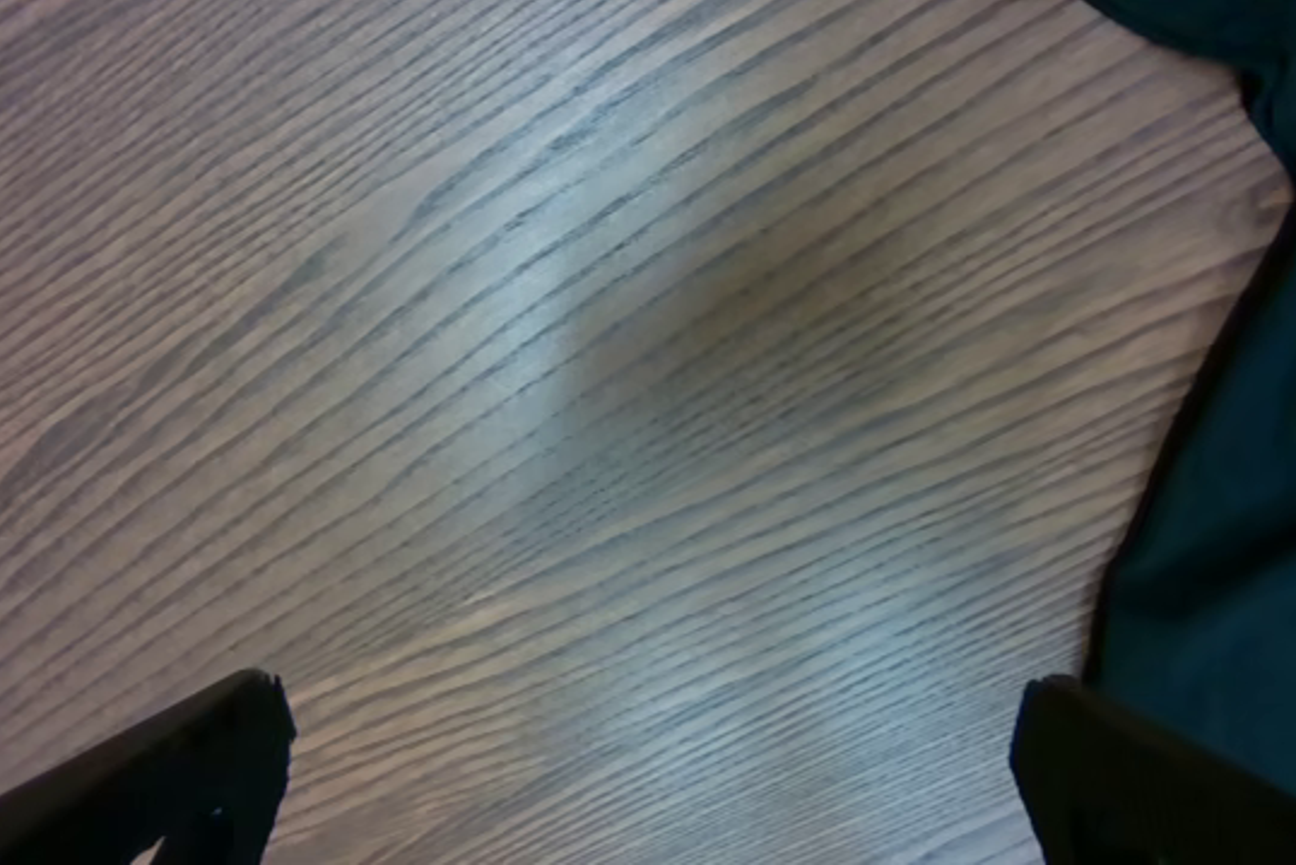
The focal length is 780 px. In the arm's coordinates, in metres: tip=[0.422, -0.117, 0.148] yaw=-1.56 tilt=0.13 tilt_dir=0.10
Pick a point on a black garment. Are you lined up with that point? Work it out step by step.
Black garment: pixel (1261, 644)
Going straight down, the gripper lands at: (659, 395)
Gap right in the image ≈ 0.199 m
Gap up in the image ≈ -0.083 m
Image right, in the arm's axes = (cos(yaw), sin(yaw)) = (cos(-1.56), sin(-1.56)) = (0.011, -1.000)
Image up, in the arm's axes = (-sin(yaw), cos(yaw)) = (1.000, 0.011)
Move = gap right × image right + gap up × image up = 0.199 × (0.011, -1.000) + (-0.083) × (1.000, 0.011) = (-0.081, -0.200) m
New position = tip + move = (0.422, -0.117) + (-0.081, -0.200) = (0.341, -0.317) m
Length of the move = √((-0.081)² + (-0.200)²) = 0.216 m
Lined up (within 0.02 m)? 0.216 ≥ 0.02, so no
